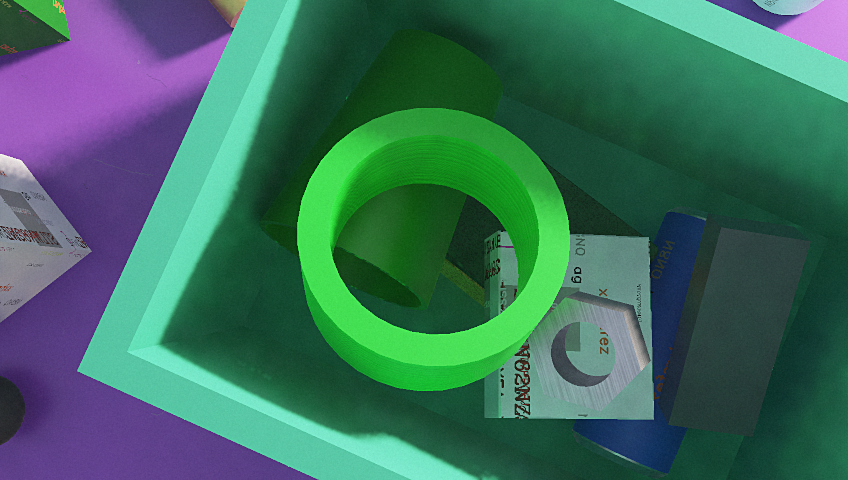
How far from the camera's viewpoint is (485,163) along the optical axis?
1.263 feet

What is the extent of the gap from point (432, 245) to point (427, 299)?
25 millimetres

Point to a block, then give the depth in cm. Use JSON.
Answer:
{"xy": [732, 324], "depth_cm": 46.2}

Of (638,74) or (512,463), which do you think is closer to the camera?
(638,74)

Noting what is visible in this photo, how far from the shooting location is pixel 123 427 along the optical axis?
553mm

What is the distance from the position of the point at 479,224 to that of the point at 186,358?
0.571 feet

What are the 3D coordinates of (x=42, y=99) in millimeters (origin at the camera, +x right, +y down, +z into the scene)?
(-213, -78, 561)

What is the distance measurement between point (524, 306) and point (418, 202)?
0.286 feet

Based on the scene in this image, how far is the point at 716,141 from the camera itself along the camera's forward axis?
0.460 metres

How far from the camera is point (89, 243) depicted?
55.8 centimetres

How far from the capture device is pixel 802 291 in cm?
55.4

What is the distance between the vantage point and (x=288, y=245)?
1.556 feet

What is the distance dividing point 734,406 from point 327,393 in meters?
0.192

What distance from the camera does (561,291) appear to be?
448 millimetres

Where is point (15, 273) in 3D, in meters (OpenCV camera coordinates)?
(-0.200, 0.016, 0.493)

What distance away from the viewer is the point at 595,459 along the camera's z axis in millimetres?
550

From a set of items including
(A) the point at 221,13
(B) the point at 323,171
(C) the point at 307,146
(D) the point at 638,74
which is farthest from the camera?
(A) the point at 221,13

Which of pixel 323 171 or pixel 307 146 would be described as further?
pixel 307 146
